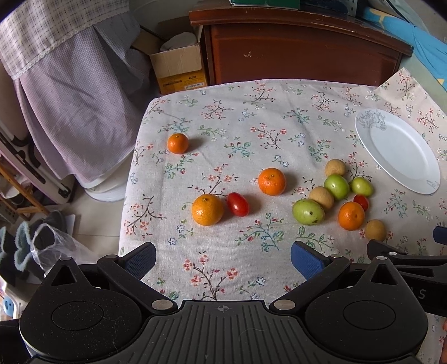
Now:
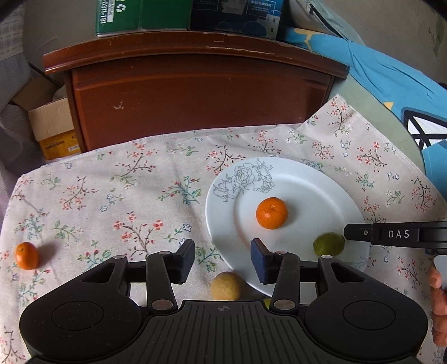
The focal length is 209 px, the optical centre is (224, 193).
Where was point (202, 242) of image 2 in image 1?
[312, 144]
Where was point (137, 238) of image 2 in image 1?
[269, 137]
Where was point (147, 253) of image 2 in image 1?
[276, 146]
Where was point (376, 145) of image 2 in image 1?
[431, 110]
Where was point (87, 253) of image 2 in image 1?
[231, 143]
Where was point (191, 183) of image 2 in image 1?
[302, 112]
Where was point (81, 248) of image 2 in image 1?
[226, 140]
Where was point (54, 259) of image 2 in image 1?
[202, 147]
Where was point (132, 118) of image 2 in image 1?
[257, 64]
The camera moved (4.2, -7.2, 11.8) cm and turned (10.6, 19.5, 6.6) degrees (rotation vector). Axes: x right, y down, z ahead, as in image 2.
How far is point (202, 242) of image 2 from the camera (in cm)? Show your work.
In image 1: (312, 144)
Lens distortion: too large to triangulate
Depth by eye: about 20.2 cm
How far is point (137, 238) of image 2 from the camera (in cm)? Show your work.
In image 1: (269, 137)
Lens distortion: too large to triangulate
Depth by eye: about 19.4 cm
